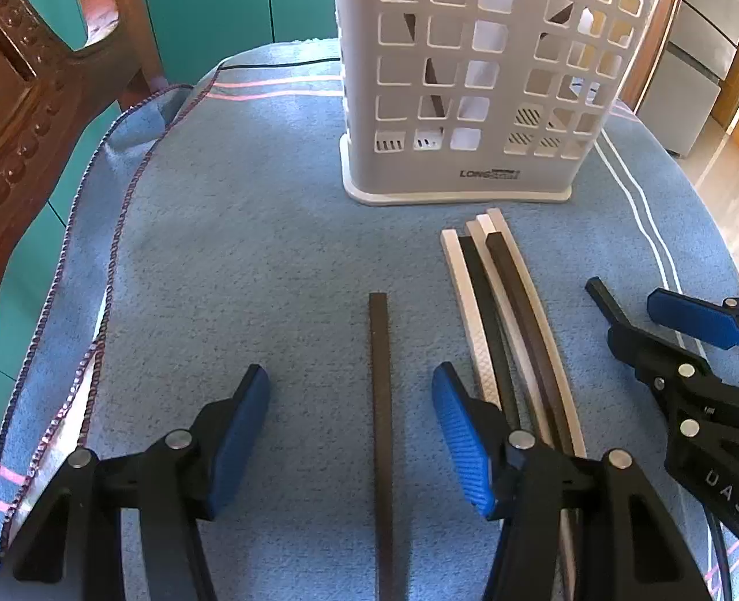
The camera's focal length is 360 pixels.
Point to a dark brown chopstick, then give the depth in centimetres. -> column 380, row 403, 11.8 cm
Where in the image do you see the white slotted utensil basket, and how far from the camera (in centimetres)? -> column 485, row 62, 10.6 cm
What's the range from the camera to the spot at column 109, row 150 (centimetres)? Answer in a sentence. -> From where the picture was taken, the spot at column 109, row 150 is about 15.7 cm away.
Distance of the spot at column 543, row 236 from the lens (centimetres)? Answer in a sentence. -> The distance from the camera to the spot at column 543, row 236 comes out to 15.9 cm.
